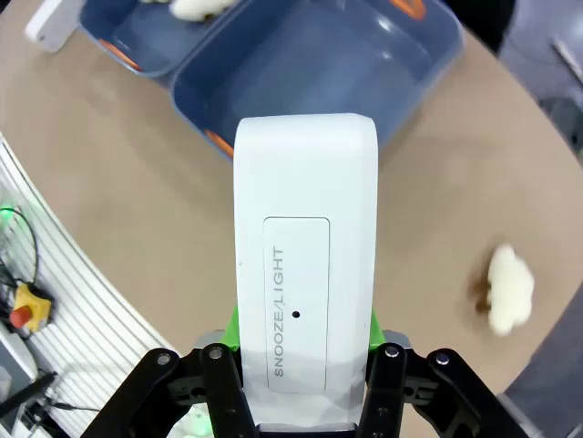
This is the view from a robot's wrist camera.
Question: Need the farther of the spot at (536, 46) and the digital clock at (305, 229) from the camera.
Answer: the spot at (536, 46)

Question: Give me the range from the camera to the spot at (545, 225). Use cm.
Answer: about 37.1 cm

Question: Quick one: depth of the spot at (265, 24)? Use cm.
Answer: about 34.2 cm

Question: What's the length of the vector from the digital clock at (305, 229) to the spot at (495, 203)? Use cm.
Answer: about 37.7 cm

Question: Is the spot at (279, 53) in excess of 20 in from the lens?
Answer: nope

